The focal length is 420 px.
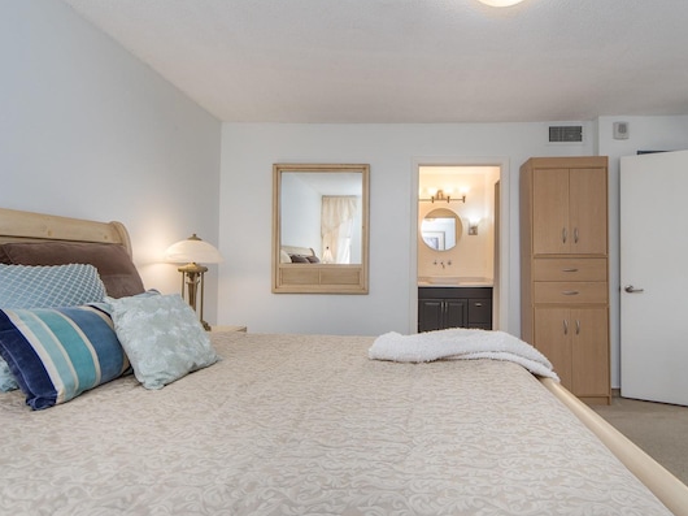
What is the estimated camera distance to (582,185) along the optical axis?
11.2 ft

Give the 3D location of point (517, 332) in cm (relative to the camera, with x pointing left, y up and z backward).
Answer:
(-160, -68, -383)

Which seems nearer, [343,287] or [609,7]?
[609,7]

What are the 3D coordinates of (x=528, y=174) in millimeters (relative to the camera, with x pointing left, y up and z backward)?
(-1577, 707, -3540)

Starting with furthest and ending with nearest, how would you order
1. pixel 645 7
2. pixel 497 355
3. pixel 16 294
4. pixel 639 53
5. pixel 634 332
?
1. pixel 634 332
2. pixel 639 53
3. pixel 645 7
4. pixel 497 355
5. pixel 16 294

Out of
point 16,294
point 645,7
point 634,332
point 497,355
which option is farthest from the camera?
point 634,332

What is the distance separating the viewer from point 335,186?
13.2 ft

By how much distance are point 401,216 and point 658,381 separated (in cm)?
254

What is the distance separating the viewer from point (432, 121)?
3885 millimetres

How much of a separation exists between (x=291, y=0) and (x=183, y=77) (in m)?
1.32

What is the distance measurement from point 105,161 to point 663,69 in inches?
142

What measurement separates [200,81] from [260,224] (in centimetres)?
139

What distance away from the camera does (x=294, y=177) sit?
408 cm

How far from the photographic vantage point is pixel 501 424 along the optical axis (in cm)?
98

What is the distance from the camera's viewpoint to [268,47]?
262 centimetres

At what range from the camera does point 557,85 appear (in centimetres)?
303

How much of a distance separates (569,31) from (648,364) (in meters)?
2.72

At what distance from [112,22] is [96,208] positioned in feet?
3.39

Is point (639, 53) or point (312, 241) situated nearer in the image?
point (639, 53)

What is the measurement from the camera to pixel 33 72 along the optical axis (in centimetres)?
206

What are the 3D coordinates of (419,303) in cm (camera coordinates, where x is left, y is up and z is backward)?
(-87, -52, -480)

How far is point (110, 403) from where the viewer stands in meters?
1.19

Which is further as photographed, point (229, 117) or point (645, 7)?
point (229, 117)
